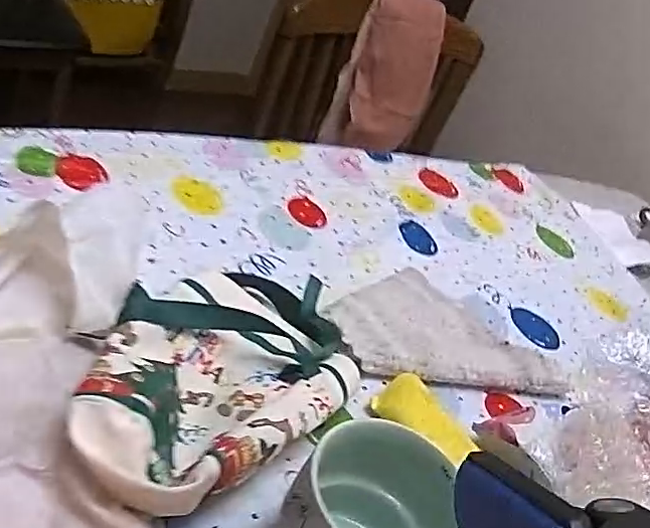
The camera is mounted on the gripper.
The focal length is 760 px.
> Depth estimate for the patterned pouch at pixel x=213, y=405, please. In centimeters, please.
That's 41.2 centimeters.
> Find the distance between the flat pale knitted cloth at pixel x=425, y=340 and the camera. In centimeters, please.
The camera is 52.3 centimeters from the flat pale knitted cloth at pixel x=425, y=340.
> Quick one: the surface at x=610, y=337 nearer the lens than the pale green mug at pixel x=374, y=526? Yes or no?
No
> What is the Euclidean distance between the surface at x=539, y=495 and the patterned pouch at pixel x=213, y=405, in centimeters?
Just about 31.6 centimeters.
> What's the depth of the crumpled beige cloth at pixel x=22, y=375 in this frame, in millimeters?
Looks like 380 millimeters.
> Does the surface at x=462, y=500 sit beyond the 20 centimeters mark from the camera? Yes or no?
No
